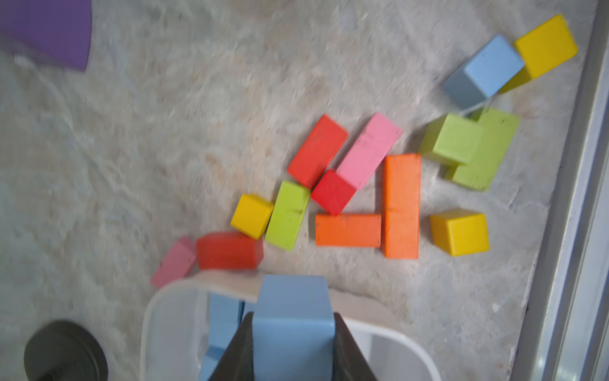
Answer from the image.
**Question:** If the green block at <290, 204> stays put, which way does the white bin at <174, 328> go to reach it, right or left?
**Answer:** Right.

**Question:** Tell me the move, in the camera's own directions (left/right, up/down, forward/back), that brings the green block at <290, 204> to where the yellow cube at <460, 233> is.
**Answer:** Right: 139 millimeters; down: 21 millimeters; back: 28 millimeters.

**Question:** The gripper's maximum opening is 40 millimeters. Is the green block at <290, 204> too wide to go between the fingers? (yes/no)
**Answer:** No.

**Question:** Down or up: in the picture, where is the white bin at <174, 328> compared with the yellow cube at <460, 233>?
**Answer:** Down.

